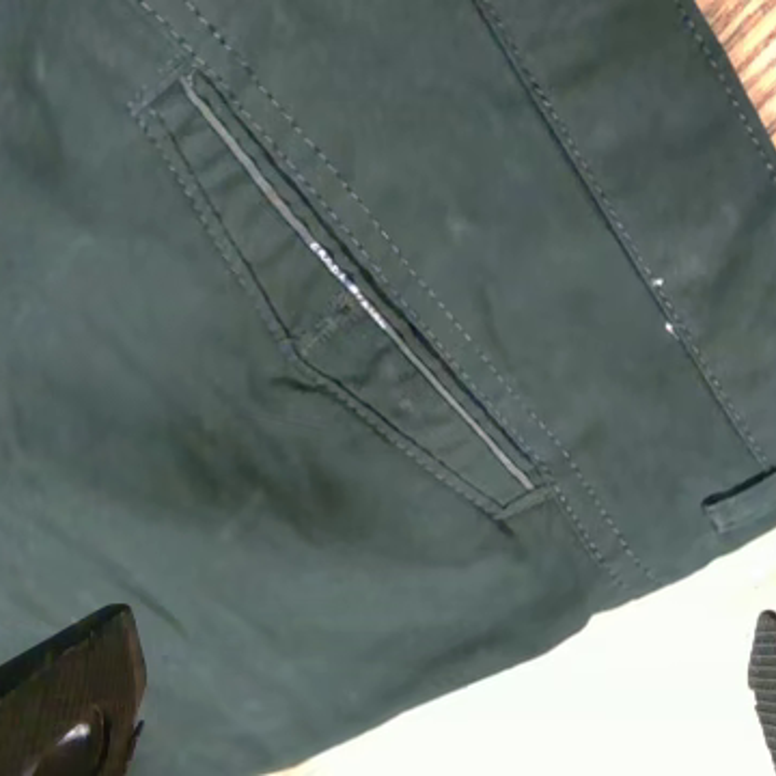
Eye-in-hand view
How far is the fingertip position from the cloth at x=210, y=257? 12.4 cm
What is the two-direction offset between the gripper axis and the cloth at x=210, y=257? 6.4 cm left, 2.7 cm up
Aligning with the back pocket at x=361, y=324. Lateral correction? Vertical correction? 2.6 cm left, 1.2 cm up
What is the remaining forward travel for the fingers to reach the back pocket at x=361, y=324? 9.6 cm
